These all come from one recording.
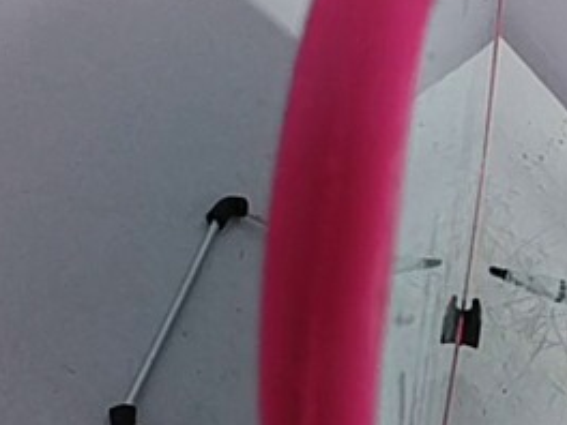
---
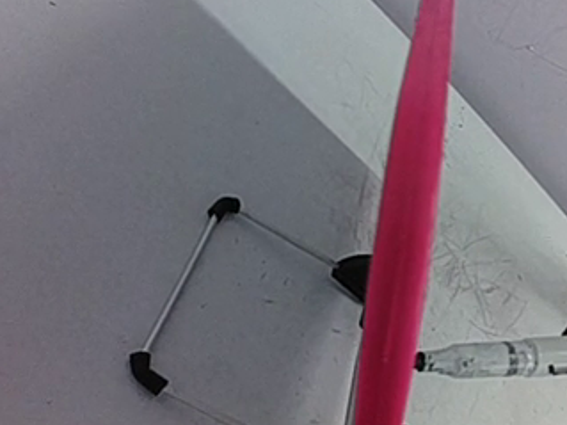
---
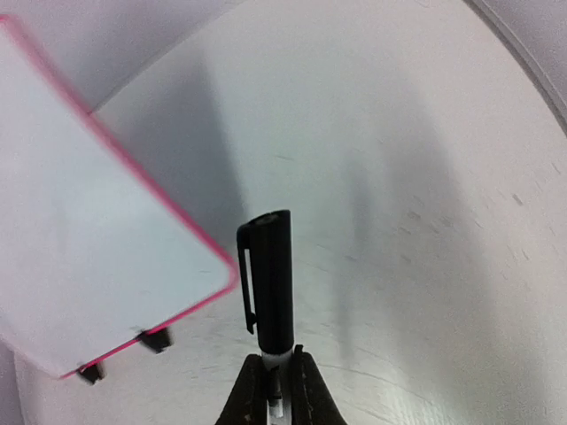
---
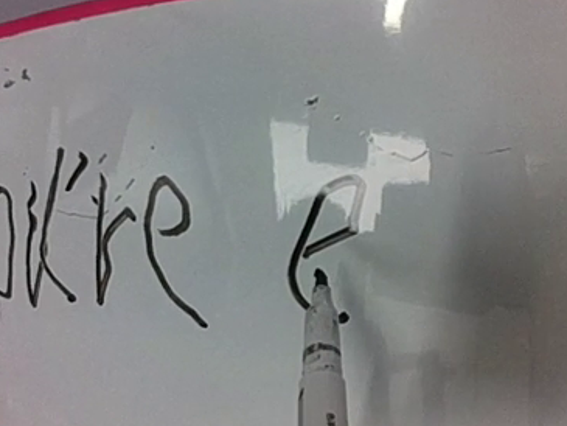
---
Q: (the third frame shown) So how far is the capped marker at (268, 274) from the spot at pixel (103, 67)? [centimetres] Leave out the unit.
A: 60.0
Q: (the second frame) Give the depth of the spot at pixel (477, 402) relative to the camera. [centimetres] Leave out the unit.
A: 46.8
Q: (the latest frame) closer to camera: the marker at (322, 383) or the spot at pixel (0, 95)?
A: marker at (322, 383)
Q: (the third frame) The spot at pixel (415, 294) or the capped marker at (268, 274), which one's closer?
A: capped marker at (268, 274)
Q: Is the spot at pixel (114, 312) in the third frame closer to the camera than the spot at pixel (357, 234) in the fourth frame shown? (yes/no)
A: no
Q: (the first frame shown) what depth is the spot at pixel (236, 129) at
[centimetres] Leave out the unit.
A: 44.1
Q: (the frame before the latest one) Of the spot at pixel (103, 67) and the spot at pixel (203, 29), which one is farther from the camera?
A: spot at pixel (103, 67)
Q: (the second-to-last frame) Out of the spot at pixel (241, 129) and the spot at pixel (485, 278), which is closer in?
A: spot at pixel (485, 278)
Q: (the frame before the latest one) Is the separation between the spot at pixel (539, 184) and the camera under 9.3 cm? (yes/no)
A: no
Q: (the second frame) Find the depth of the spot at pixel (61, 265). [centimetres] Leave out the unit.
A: 33.1
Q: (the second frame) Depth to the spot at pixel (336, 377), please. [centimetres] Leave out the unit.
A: 40.2
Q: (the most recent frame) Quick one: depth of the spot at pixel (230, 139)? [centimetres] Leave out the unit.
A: 16.0
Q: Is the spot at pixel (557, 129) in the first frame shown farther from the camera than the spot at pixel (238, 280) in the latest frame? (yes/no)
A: yes
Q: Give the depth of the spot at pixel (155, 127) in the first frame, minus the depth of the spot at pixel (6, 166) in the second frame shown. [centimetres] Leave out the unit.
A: 6.8
